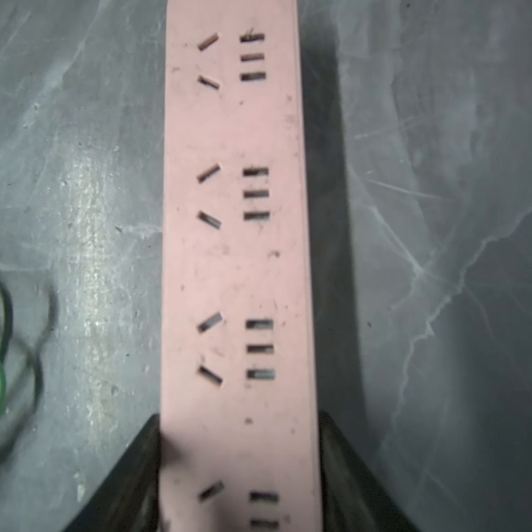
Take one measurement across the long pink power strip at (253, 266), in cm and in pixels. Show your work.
Actual span ≈ 4.2 cm
Endpoints: (162, 266), (310, 266)
Span in the image = 310 - 162 = 148 px
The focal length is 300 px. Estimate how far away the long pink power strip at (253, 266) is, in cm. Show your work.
Depth = focal length · actual span / span in the image = 300 · 4.2 / 148 = 8.5 cm
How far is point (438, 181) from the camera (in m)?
0.12
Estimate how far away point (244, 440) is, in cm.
7.9
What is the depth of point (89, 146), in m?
0.13
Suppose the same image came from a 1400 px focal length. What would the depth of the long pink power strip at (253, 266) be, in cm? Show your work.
Depth = focal length · actual span / span in the image = 1400 · 4.2 / 148 = 39.7 cm
